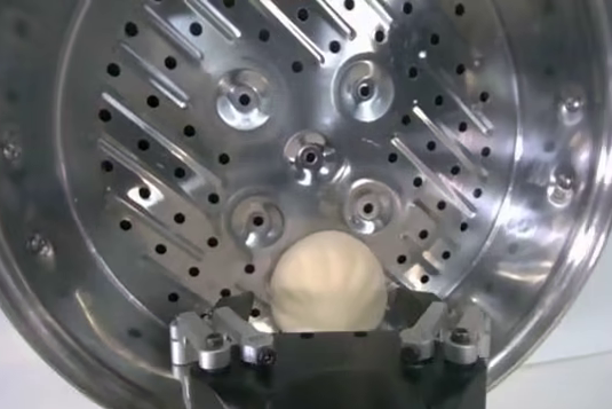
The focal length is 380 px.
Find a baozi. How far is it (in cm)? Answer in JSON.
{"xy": [328, 286], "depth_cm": 24.0}
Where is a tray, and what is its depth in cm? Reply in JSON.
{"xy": [179, 172], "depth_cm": 22.3}
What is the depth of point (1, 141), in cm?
15.9
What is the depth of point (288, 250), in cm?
24.6
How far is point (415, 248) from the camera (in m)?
0.261
